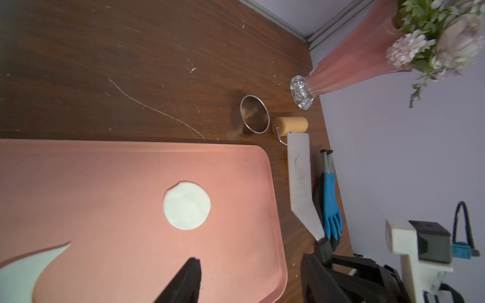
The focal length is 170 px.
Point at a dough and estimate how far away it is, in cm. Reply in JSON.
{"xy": [186, 200], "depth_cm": 24.7}
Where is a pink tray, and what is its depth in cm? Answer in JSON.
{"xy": [83, 192], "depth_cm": 18.5}
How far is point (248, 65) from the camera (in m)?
0.389
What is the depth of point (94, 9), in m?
0.225
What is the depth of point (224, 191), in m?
0.290
